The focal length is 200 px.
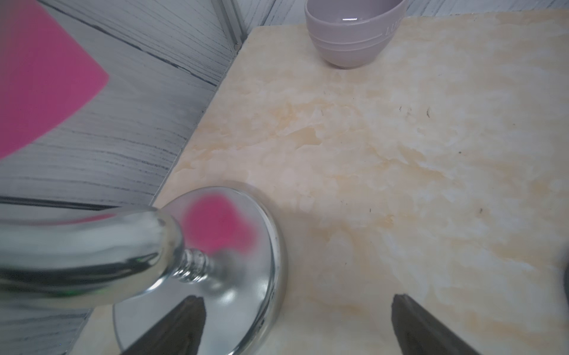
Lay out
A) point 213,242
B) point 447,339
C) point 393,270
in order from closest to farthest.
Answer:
point 447,339 < point 393,270 < point 213,242

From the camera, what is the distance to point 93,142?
218 millimetres

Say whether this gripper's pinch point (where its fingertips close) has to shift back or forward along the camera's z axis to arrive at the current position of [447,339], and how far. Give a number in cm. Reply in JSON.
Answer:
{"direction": "back", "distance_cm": 3.2}

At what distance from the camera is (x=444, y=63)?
0.784 feet

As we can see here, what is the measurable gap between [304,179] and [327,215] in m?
0.04

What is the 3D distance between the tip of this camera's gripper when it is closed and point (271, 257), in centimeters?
6.7

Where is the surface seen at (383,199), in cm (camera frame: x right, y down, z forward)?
(8.6, 1.5, 17.8)

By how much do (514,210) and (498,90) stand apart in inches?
5.15

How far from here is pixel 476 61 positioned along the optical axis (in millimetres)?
232

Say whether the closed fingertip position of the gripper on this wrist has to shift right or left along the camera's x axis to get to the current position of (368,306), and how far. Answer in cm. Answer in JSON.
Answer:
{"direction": "right", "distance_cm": 5.9}

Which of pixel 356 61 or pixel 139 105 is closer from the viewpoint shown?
pixel 356 61

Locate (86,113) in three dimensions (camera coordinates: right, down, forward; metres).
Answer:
(-0.212, -0.067, 0.210)

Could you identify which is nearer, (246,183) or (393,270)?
(393,270)

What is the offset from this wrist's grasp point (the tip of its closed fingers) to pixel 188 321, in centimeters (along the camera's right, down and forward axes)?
(-4.0, 0.2, -1.6)

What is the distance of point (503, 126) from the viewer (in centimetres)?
19.0

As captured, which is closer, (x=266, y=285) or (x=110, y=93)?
(x=266, y=285)

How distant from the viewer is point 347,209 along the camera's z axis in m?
0.18

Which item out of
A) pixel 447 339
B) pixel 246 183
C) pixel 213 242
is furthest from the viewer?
pixel 246 183

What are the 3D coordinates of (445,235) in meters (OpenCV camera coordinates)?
(0.125, 0.040, 0.157)

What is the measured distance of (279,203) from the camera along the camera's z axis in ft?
0.64

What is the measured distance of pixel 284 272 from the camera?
0.530ft

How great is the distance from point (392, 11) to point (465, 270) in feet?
0.71

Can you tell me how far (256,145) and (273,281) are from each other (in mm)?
137

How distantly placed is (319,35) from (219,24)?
236 mm

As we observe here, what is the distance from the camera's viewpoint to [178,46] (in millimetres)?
293

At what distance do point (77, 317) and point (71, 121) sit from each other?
20.4cm

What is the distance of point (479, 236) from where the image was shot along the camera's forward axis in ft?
0.50
